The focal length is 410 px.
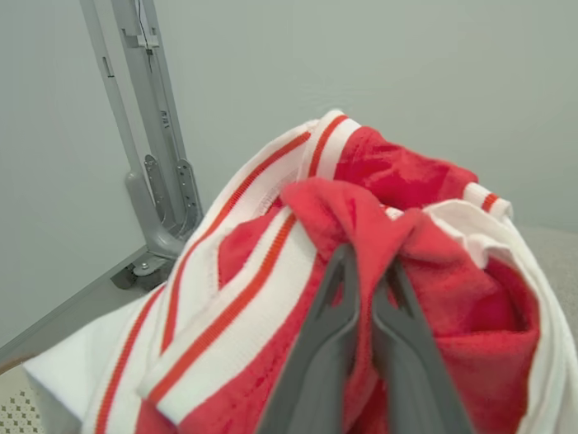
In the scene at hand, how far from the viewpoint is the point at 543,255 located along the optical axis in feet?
1.10

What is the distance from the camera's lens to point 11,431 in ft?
1.90

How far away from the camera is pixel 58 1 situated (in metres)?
0.69

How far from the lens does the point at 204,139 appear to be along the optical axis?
0.92 metres

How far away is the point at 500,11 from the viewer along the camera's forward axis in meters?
0.55

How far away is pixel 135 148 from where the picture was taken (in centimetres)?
85.8

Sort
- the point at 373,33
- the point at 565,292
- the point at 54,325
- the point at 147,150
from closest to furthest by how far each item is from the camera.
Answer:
the point at 565,292 → the point at 373,33 → the point at 54,325 → the point at 147,150

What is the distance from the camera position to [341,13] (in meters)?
0.66

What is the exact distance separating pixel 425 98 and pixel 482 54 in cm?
10.9

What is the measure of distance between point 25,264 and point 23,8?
391mm

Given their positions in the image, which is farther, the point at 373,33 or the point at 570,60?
the point at 373,33

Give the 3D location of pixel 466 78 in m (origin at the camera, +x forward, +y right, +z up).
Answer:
(0.611, 0.280, 0.220)

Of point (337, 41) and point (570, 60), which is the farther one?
point (337, 41)

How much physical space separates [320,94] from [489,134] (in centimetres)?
30.6

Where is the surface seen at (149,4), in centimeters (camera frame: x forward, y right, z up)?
(81.5, -25.8, 40.0)

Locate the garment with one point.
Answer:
[475,315]

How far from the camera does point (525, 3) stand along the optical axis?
530 millimetres

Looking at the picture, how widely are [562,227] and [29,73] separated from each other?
0.89 m
